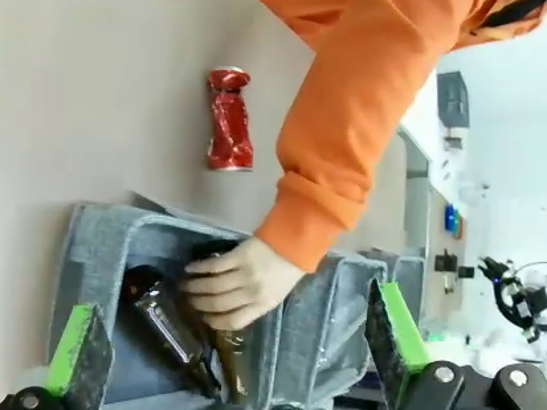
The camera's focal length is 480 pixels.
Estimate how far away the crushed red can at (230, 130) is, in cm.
57.5
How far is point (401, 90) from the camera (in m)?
0.475
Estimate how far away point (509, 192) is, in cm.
326.8
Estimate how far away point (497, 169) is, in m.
3.348
